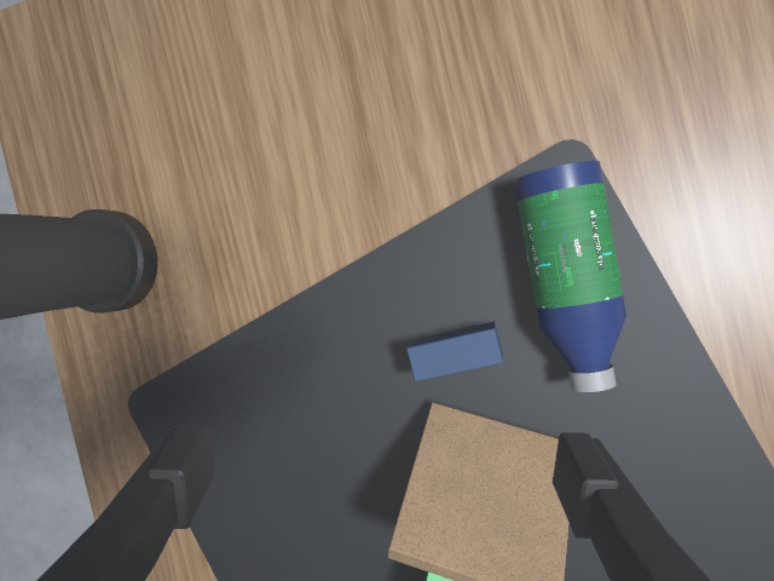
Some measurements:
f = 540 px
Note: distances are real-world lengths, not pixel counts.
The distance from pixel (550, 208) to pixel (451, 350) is 11.8cm.
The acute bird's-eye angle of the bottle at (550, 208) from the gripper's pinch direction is 78°.
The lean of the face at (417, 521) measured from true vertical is 42°.
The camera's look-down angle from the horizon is 78°.
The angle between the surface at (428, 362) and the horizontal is 0°.
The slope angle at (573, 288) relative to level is 10°.
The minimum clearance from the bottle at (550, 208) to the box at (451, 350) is 3.0cm.
